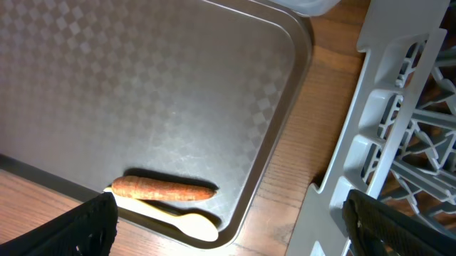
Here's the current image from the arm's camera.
Q1. To place a caption next to the carrot inside the gap between the carrot and the gripper, should it sit to the right or left of the carrot?
A1. right

Q2. If this image were split down the middle into two tiles, which tile would lack the carrot, left or right?
A2. right

